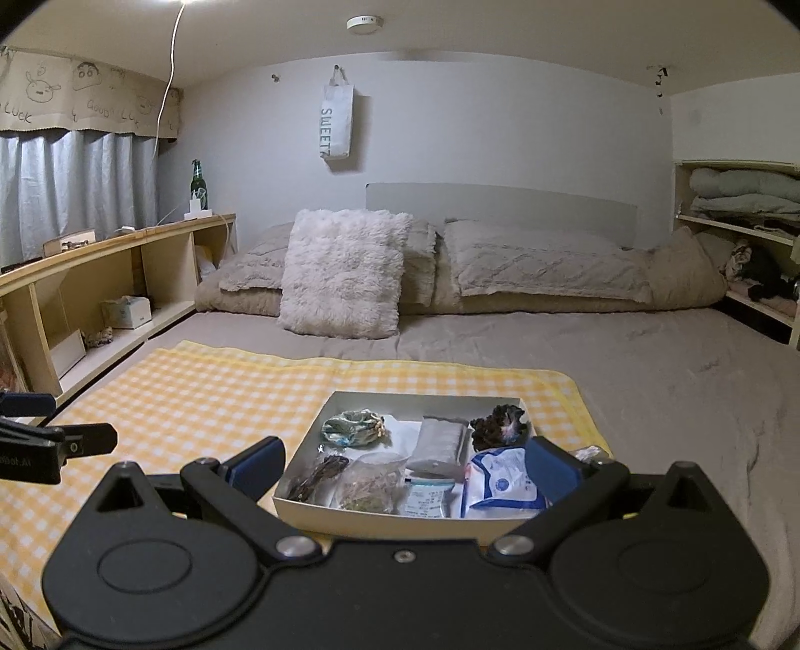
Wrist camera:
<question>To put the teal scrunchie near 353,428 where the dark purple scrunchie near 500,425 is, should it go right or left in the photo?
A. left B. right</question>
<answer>B. right</answer>
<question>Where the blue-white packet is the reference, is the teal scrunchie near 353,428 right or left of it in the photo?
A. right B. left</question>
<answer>B. left</answer>
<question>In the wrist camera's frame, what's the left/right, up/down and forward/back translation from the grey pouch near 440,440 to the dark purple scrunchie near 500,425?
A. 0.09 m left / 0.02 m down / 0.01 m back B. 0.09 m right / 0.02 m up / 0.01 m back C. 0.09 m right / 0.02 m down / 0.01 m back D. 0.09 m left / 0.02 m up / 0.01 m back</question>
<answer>B. 0.09 m right / 0.02 m up / 0.01 m back</answer>
